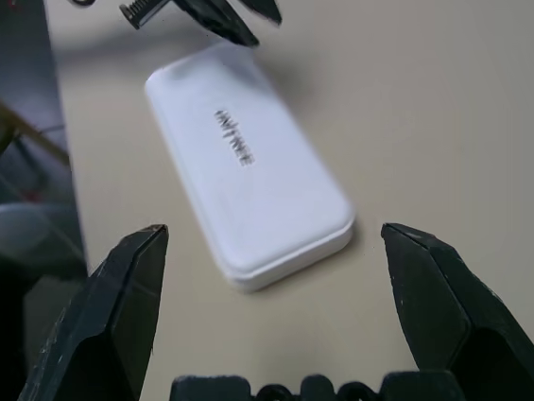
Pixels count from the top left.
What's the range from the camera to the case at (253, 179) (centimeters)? Around 26.0 centimeters
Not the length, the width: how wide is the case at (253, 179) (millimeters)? Around 93 millimeters
